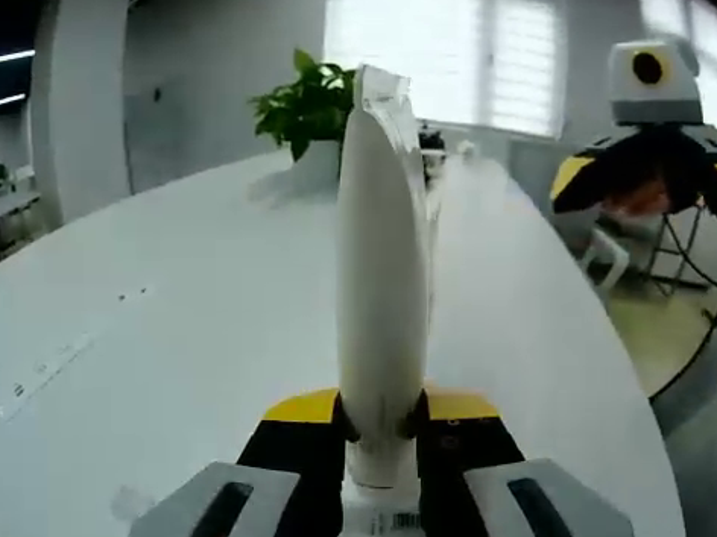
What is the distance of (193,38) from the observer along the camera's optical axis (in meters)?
1.973

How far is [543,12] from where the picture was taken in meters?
1.371

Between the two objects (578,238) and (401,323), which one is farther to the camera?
(578,238)

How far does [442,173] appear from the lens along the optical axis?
1070 mm

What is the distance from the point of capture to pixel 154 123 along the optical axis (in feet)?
7.773

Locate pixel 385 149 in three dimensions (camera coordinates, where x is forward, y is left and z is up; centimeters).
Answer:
(7.1, -0.6, 2.7)

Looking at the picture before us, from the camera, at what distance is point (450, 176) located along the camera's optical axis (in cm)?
103.9

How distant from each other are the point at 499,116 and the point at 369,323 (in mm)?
2232

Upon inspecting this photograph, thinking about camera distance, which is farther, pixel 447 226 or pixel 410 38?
pixel 410 38

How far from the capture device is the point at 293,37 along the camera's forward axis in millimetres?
1872

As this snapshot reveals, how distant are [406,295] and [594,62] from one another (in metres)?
2.491

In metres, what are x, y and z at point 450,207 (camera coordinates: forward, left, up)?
(0.716, -0.213, 0.142)

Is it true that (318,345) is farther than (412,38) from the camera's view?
No

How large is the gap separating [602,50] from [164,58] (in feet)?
11.764

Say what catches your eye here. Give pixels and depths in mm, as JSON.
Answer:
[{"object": "white tube", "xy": [380, 320], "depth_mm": 84}, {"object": "table", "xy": [126, 381], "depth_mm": 226}]

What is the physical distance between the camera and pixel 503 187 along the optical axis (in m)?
0.951

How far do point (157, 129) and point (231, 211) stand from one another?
265.0cm

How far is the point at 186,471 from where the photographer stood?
0.165m
